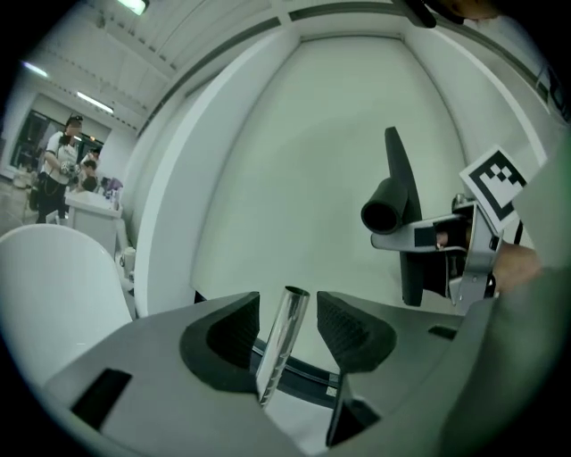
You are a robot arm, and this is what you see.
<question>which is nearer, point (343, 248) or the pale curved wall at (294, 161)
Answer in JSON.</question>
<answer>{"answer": "point (343, 248)"}</answer>
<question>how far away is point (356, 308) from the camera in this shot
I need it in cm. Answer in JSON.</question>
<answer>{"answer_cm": 6.0}</answer>
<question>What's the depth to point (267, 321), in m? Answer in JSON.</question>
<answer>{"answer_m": 0.290}</answer>
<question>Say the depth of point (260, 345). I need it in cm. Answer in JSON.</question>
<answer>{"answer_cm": 27.4}</answer>
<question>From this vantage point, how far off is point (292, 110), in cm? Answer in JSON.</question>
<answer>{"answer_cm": 39.4}</answer>
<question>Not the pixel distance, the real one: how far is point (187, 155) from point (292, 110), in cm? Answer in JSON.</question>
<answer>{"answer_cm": 38.8}</answer>
